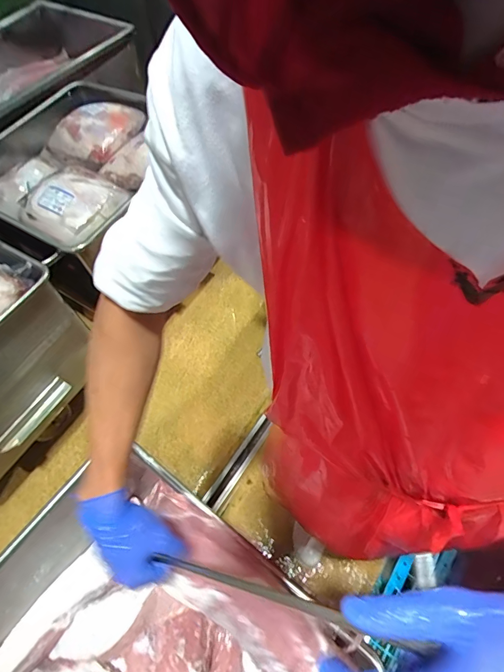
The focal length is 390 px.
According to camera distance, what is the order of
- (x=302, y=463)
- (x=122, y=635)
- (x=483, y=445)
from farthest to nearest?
(x=122, y=635), (x=302, y=463), (x=483, y=445)

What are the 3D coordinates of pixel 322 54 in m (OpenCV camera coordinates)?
(0.029, -0.115, 0.158)

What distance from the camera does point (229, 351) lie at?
1603 mm

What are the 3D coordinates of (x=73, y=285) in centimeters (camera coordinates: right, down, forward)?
(-53.9, -15.4, 117.1)

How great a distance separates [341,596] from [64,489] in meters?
0.923

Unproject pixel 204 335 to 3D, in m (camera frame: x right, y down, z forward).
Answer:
(-0.200, -0.003, 1.632)

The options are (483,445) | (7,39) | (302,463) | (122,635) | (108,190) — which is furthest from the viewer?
(7,39)

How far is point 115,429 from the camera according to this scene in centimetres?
41.7

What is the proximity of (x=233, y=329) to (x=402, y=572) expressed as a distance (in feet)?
3.413

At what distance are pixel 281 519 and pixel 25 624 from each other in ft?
2.435

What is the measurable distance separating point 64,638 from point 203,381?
2.854ft

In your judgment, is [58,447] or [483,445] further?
[58,447]

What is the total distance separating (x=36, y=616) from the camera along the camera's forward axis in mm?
830

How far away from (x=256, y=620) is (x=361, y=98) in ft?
2.155

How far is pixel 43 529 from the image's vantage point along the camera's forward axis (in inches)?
29.87

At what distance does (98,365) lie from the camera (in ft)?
1.373

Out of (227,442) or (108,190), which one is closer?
(108,190)

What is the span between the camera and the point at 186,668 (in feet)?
2.529

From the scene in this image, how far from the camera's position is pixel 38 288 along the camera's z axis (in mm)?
980

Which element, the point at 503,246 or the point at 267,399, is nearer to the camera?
the point at 503,246

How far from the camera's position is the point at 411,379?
0.260 meters

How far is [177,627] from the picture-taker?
0.830 m

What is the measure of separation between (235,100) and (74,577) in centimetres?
103.4
